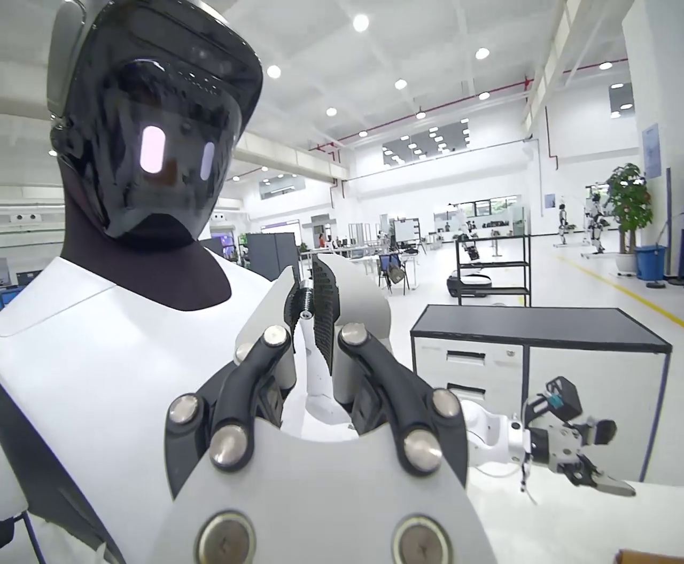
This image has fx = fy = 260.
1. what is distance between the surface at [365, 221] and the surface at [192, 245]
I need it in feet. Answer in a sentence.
The vector from the surface at [365, 221] to the surface at [192, 245] has a length of 22.3 ft.
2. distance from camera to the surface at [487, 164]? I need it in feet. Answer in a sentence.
The photo places the surface at [487, 164] at a depth of 20.0 ft.
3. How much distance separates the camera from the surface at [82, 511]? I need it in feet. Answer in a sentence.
Relative to the camera, the surface at [82, 511] sits at a depth of 0.5 ft.
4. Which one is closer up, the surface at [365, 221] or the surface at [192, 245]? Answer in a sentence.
Of the surface at [365, 221] and the surface at [192, 245], nearest the camera position is the surface at [192, 245].
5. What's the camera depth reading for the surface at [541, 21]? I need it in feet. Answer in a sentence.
Judging by eye, the surface at [541, 21] is 11.2 ft from the camera.
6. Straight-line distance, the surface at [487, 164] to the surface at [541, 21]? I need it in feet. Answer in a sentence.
As the crow flies, the surface at [487, 164] to the surface at [541, 21] is 9.8 ft.
